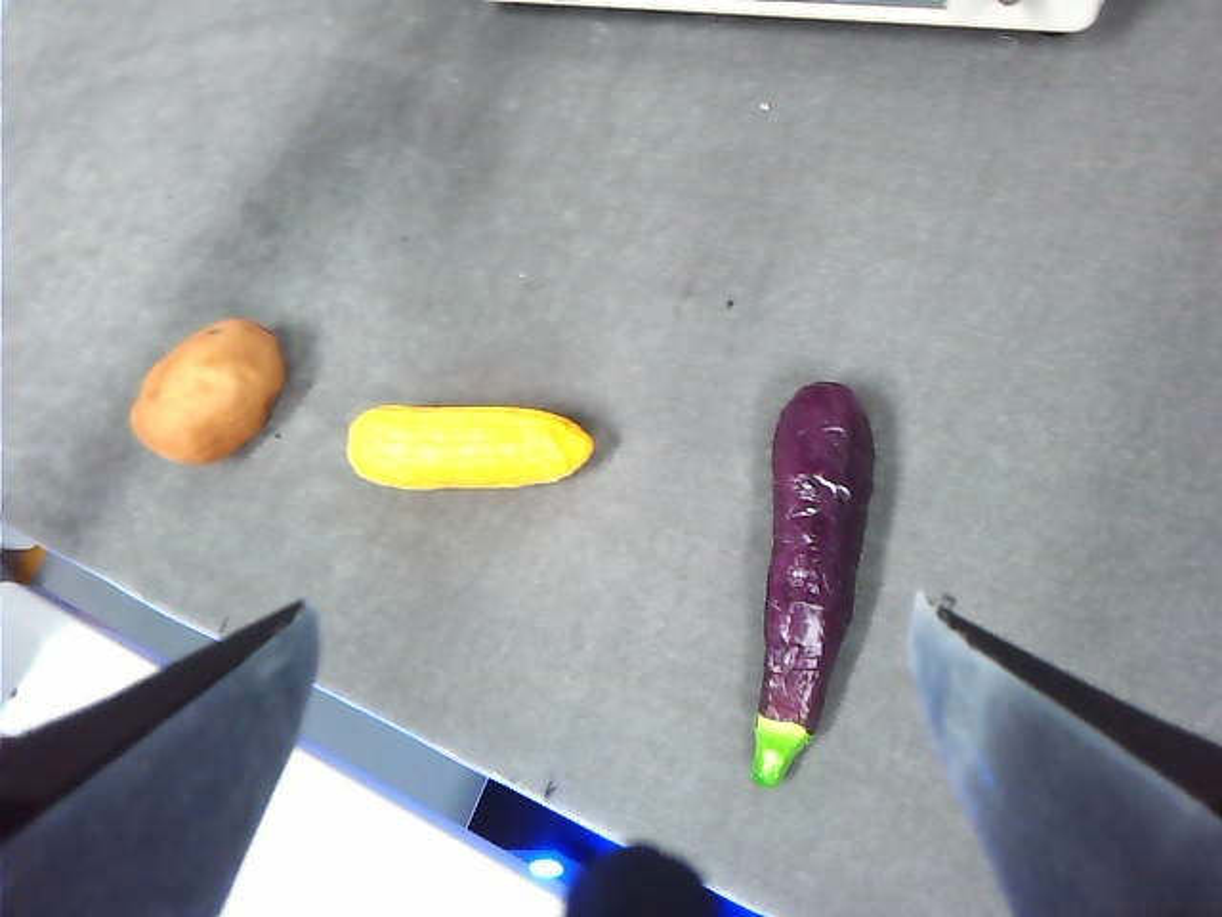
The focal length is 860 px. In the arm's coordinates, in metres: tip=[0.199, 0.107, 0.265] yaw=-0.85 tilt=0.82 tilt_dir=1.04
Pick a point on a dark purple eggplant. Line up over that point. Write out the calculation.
Dark purple eggplant: pixel (814, 556)
Where the gripper would land: (808, 741)
Error right in the picture ~ 0.010 m
Error up in the picture ~ 0.069 m
Picture right, in the arm's axes = (cos(yaw), sin(yaw)) = (cos(-0.85), sin(-0.85)) = (0.660, -0.751)
Picture up, in the arm's axes = (-sin(yaw), cos(yaw)) = (0.751, 0.660)
Move = error right * picture right + error up * picture up = 0.010 * (0.660, -0.751) + 0.069 * (0.751, 0.660) = (0.058, 0.038) m
Target = tip + move = (0.199, 0.107) + (0.058, 0.038) = (0.257, 0.145) m
Length of the move = sqrt(0.058**2 + 0.038**2) = 0.069 m
Lined up already (within 0.02 m)? 0.069 >= 0.02, so no
